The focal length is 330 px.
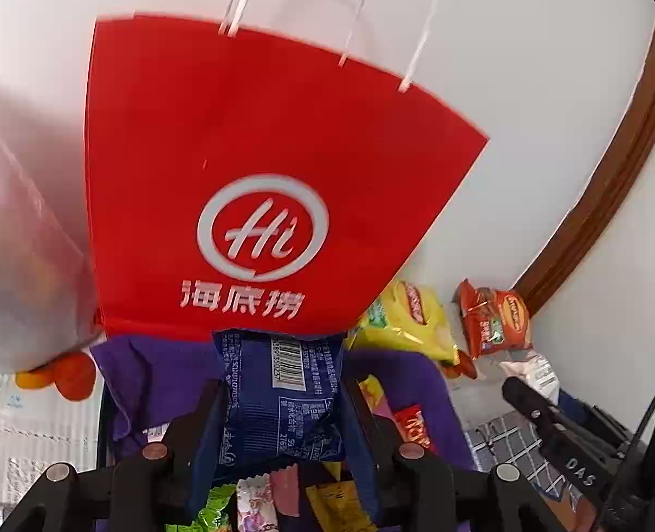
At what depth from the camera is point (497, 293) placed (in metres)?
0.525

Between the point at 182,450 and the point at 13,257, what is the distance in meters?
0.189

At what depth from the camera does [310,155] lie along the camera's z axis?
6.99 inches

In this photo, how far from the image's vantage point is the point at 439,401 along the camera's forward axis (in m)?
0.334

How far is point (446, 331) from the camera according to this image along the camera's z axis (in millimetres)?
425

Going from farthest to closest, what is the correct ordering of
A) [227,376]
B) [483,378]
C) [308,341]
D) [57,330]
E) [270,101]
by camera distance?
[483,378], [57,330], [270,101], [308,341], [227,376]

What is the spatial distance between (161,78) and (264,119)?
0.056 m

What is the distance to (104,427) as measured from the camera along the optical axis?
6.99 inches

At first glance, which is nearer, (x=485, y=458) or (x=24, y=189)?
(x=24, y=189)

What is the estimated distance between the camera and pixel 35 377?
192 mm

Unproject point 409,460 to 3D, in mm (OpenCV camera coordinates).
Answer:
(22, 47, 71)

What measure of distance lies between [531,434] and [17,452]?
24.56 inches

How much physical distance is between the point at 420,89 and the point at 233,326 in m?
0.223

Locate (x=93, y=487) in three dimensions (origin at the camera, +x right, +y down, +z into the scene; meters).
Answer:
(-0.056, 0.054, 0.053)

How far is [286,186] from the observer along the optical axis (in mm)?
188

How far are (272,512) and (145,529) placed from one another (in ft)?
0.549

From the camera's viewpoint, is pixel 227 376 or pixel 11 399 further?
pixel 11 399

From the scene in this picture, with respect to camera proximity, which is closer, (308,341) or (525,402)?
(308,341)

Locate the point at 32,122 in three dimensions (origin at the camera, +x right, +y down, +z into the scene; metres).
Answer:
(-0.241, -0.136, 0.181)

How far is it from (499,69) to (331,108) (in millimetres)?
276

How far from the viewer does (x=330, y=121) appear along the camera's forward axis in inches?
6.51

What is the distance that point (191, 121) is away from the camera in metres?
0.145

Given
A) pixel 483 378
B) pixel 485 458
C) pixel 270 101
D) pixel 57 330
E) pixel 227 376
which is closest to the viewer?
pixel 227 376
